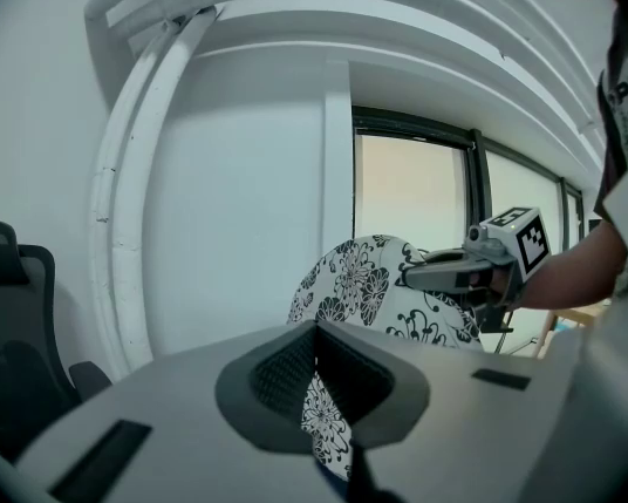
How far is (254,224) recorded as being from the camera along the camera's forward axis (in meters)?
0.557

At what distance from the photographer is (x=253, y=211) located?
55.4 centimetres

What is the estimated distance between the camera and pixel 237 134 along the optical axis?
0.529 meters

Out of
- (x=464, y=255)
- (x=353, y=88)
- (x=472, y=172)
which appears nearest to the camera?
(x=464, y=255)

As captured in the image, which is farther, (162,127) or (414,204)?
(414,204)

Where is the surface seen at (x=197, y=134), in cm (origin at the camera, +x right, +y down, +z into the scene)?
(-46.0, -44.9, 52.5)

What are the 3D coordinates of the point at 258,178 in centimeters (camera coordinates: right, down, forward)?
(-18.7, -24.2, 54.4)

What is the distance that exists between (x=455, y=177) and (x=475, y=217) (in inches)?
10.99

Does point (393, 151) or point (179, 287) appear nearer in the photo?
point (179, 287)

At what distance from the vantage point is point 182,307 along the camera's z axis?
0.585m

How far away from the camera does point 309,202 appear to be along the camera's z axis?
0.552m

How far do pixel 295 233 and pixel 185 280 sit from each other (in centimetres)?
45.3

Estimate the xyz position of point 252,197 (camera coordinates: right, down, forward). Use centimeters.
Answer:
(-20.5, -17.7, 55.0)

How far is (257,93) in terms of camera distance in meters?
0.512

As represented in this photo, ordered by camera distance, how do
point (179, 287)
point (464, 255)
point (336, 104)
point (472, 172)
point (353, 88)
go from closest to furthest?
point (464, 255), point (336, 104), point (179, 287), point (353, 88), point (472, 172)

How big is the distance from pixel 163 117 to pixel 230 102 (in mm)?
273

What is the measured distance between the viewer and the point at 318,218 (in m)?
0.556

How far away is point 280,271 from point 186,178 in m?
0.496

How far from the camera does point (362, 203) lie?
89.7 cm

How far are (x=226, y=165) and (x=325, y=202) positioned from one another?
1.223ft

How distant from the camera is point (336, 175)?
53.4 centimetres

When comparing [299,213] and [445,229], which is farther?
[445,229]
